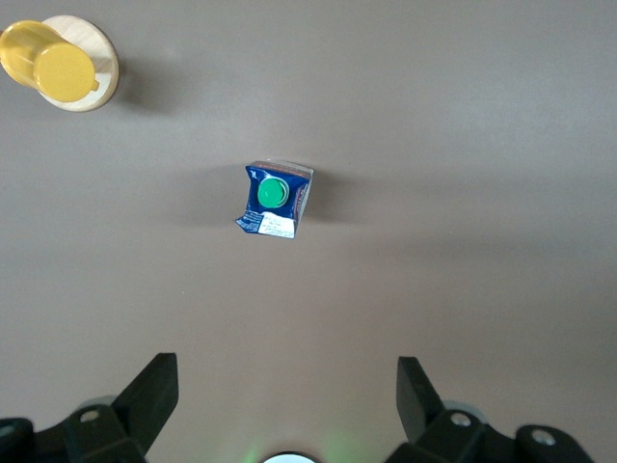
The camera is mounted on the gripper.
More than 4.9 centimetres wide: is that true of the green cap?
no
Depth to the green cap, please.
Roughly 39.2 centimetres from the viewpoint.
